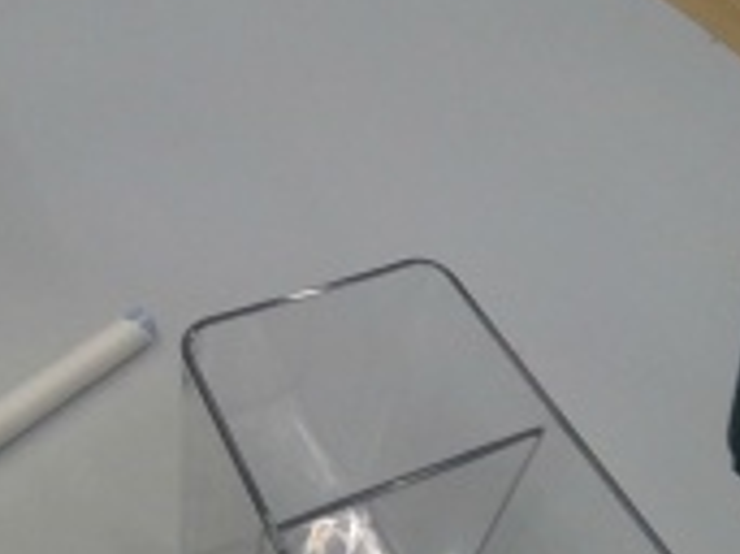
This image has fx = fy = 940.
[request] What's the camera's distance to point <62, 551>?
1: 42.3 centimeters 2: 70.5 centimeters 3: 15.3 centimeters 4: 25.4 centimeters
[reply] 4
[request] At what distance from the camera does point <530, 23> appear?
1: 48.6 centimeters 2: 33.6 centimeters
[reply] 1
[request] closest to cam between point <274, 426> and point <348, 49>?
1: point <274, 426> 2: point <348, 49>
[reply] 1
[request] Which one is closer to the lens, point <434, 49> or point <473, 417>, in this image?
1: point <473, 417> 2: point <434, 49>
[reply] 1
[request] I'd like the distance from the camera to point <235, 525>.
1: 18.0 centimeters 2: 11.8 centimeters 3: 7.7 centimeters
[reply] 1
